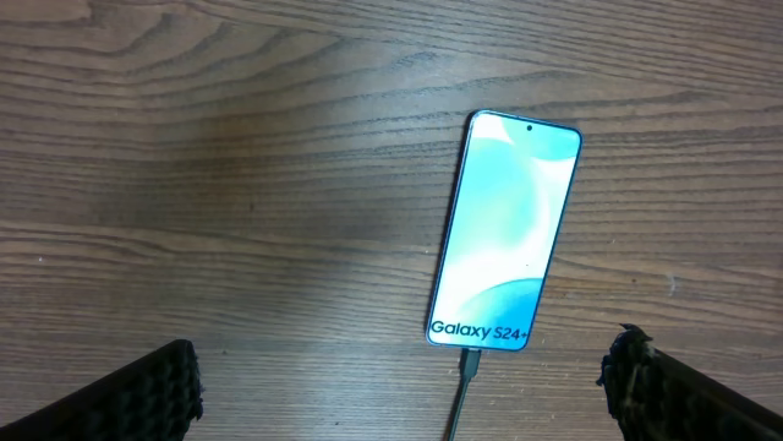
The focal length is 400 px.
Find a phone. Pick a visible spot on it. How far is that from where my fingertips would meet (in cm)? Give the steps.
Where the fingertips would meet: pixel (388, 362), depth ≈ 9.5 cm
Phone: pixel (520, 152), depth ≈ 24.7 cm
Ahead = object depth - fingertip depth = 24.7 - 9.5 = 15.2 cm
Right of the fingertips ≈ 8.1 cm
Down from the fingertips ≈ -7.7 cm
Distance = √(ahead² + right² + down²) = √(15.2² + 8.1² + (-7.7)²) = 18.9 cm
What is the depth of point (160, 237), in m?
0.239
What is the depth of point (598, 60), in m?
0.249
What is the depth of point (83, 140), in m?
0.221
